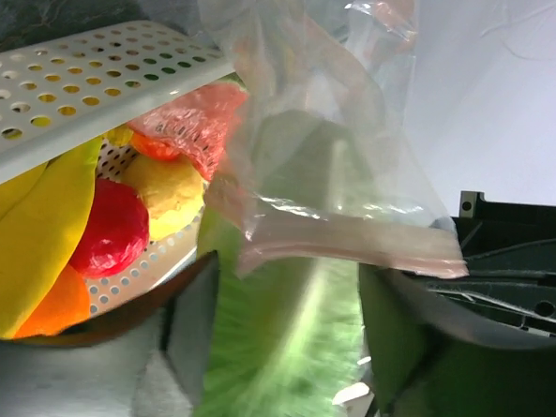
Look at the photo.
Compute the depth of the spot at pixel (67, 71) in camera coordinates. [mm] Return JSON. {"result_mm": 175}
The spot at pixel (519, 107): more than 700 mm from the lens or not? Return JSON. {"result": false}
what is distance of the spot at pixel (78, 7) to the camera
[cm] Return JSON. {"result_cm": 20.6}
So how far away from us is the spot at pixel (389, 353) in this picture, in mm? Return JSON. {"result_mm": 94}
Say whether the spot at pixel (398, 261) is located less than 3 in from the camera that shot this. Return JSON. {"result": false}
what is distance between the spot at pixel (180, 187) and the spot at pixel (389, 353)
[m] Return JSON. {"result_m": 0.262}
